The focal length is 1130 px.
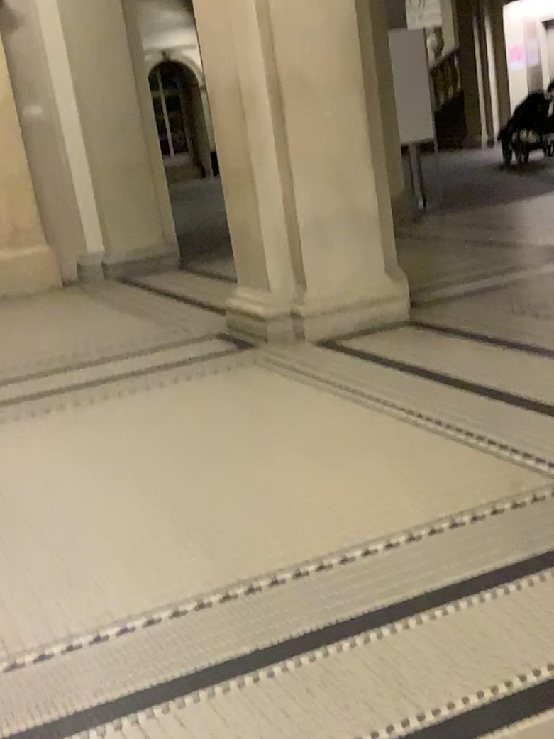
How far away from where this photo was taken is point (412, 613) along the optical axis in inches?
120

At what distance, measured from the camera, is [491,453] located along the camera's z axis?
4.25 meters

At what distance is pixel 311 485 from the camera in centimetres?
420

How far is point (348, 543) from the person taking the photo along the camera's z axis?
11.8 ft

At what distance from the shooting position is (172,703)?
2.75m

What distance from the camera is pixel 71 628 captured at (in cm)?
329

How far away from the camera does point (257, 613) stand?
3189 millimetres

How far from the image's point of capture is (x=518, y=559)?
129 inches
